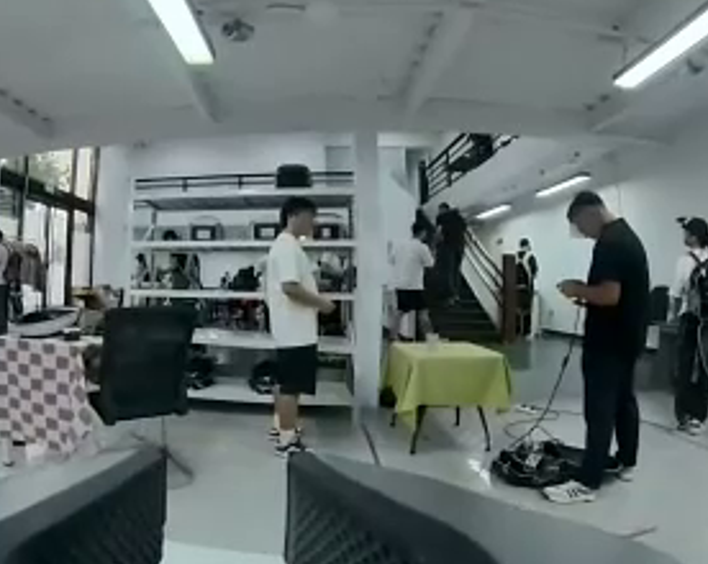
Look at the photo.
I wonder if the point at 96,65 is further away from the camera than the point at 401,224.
No.
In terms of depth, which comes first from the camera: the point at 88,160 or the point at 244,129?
point at 244,129
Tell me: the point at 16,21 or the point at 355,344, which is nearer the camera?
point at 16,21
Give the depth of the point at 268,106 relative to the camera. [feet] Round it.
12
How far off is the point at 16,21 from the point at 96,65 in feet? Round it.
3
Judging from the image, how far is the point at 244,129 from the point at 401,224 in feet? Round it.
9
